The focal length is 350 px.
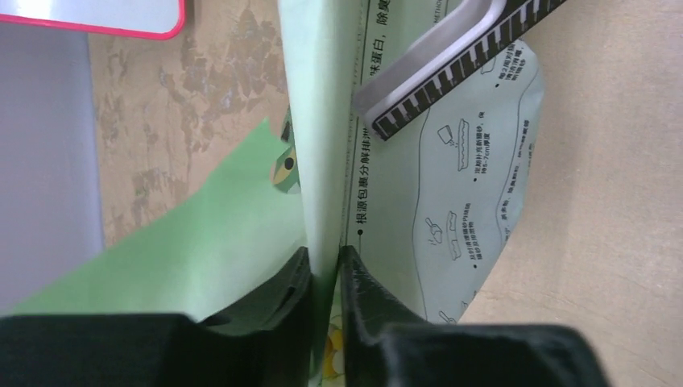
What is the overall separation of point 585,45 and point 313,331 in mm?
247

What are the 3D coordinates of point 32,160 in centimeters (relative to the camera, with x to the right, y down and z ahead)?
(-39.9, -4.6, 43.5)

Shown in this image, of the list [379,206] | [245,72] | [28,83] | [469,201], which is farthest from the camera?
[28,83]

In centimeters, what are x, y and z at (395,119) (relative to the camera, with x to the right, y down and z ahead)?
(1.8, -2.8, 12.8)

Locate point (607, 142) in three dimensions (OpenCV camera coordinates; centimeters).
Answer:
(17.4, -3.6, 22.8)

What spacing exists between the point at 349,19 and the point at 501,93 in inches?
3.33

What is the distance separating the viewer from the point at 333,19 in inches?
3.88

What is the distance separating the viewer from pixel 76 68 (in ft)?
1.51

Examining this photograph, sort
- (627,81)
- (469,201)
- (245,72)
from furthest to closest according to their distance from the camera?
(245,72) → (627,81) → (469,201)

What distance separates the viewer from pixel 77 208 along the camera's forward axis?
488mm

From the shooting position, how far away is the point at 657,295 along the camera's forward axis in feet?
0.75

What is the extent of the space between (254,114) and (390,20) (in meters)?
0.25

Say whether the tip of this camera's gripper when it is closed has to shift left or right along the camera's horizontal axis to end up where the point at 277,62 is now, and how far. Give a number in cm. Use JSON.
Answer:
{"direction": "left", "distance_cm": 5.8}

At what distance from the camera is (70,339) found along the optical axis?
0.03 m

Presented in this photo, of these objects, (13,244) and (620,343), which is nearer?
(620,343)

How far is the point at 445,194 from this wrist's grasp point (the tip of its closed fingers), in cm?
6.1

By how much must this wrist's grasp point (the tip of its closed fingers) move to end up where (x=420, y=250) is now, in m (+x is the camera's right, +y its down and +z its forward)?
(0.041, -0.001, 0.008)

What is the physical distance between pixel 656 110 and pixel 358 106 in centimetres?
21.1

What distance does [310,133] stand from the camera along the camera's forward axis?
0.346 feet

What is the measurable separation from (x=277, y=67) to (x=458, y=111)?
0.751 feet

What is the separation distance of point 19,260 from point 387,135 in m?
0.54

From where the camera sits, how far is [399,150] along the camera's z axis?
0.470 feet

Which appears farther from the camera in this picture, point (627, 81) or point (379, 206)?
point (627, 81)

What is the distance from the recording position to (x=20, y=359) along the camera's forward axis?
30 mm

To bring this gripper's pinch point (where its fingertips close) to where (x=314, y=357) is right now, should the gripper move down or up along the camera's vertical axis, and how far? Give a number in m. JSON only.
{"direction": "down", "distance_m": 0.030}

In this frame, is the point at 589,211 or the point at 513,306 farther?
the point at 513,306

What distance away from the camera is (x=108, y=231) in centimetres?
49.0
